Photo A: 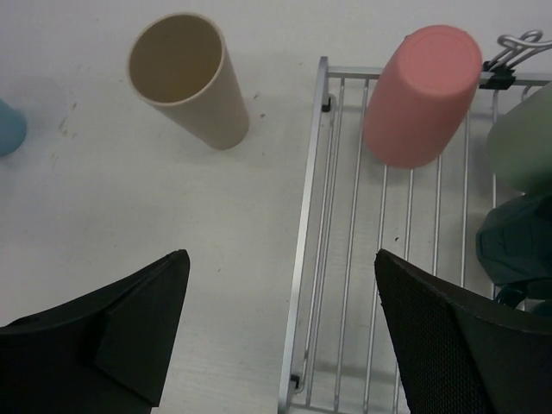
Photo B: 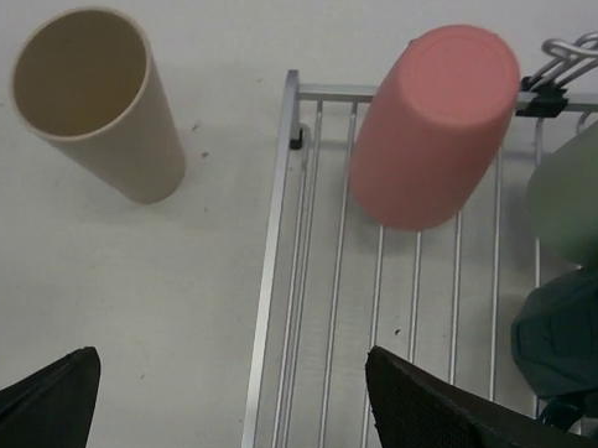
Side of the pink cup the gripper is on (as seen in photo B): left
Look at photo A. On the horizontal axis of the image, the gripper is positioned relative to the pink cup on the left.
